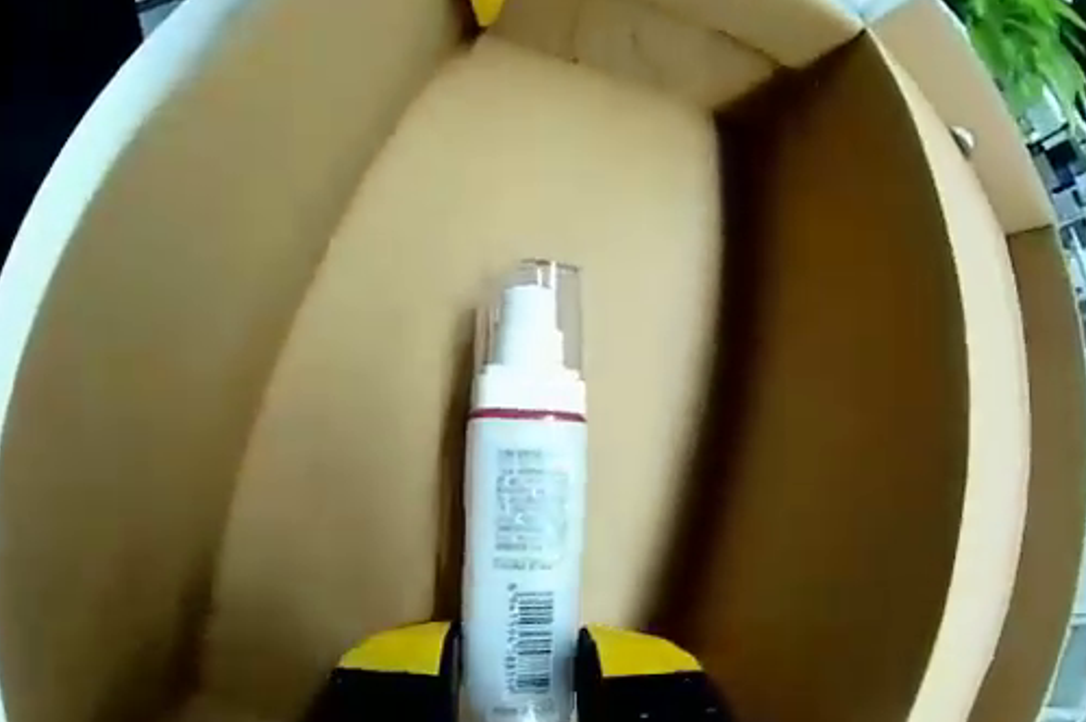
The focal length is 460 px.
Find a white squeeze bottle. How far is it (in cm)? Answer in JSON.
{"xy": [525, 433], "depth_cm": 11.0}
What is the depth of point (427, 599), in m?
0.14
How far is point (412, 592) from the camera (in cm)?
13.5
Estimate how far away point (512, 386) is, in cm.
11.2
